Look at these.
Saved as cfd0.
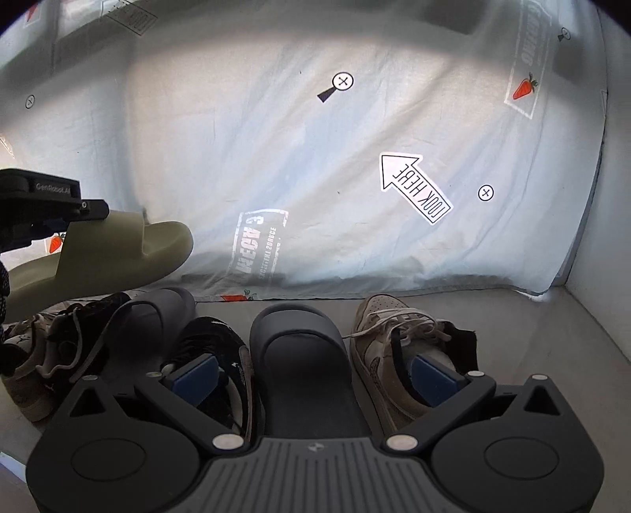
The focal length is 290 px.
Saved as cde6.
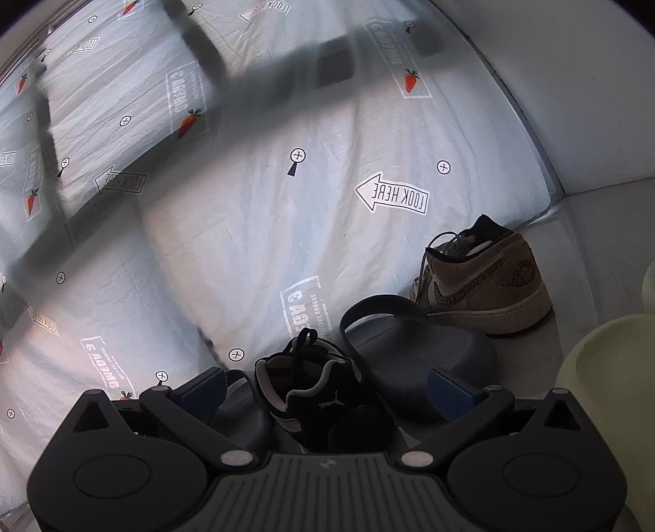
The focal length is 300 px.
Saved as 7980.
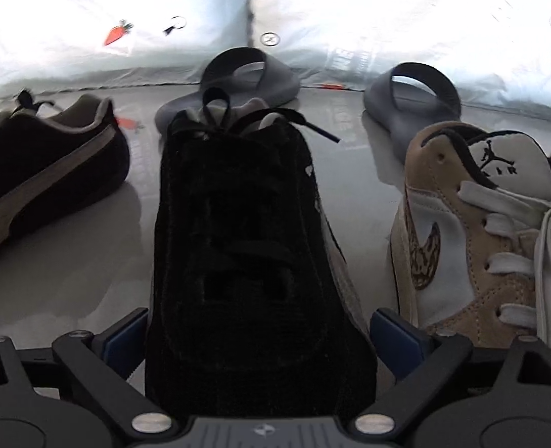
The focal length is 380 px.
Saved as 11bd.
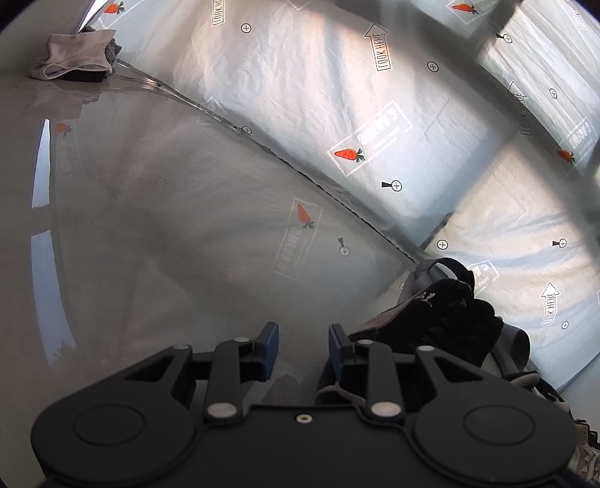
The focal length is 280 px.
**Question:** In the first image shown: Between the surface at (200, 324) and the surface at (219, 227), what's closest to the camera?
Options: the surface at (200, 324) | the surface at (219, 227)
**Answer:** the surface at (200, 324)

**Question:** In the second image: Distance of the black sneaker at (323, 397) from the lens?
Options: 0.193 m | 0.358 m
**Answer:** 0.193 m

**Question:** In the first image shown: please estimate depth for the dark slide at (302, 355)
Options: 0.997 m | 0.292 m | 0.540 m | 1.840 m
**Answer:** 0.292 m

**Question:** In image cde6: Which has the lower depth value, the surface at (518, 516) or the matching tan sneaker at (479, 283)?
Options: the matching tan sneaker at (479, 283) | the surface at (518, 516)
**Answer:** the surface at (518, 516)

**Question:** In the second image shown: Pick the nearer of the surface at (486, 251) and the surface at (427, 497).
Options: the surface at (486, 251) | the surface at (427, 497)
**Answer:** the surface at (427, 497)

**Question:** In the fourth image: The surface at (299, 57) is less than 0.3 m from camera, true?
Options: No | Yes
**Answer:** No

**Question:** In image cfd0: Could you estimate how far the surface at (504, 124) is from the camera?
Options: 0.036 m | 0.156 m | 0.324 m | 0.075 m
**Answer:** 0.324 m

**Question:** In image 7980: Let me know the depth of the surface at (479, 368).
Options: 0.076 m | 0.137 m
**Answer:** 0.076 m

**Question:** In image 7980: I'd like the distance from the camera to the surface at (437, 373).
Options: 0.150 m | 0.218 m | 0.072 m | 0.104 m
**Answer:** 0.072 m

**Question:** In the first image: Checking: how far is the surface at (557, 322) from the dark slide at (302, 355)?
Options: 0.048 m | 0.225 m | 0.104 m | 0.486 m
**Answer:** 0.486 m

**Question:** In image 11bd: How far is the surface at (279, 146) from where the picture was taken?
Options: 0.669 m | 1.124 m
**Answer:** 0.669 m

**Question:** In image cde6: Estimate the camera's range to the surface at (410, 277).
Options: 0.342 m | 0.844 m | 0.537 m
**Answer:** 0.537 m

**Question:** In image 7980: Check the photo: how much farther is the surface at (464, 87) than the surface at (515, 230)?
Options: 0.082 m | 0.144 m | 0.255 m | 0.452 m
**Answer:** 0.452 m

